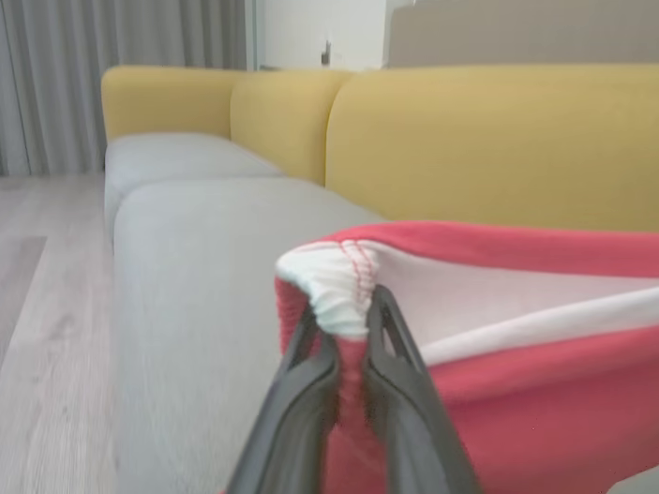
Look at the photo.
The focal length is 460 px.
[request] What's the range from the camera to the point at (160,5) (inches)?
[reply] The point at (160,5) lies at roughly 115.8in from the camera.
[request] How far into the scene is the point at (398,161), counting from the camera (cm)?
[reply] Looking through the camera, the point at (398,161) is about 106.3cm away.
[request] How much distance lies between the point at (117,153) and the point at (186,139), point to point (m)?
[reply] The distance of the point at (117,153) from the point at (186,139) is about 0.336m.
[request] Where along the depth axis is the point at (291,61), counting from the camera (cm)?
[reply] In camera coordinates, the point at (291,61) has a depth of 247.8cm.
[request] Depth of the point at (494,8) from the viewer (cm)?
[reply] The point at (494,8) lies at roughly 116.8cm from the camera.
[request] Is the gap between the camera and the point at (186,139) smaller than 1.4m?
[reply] no
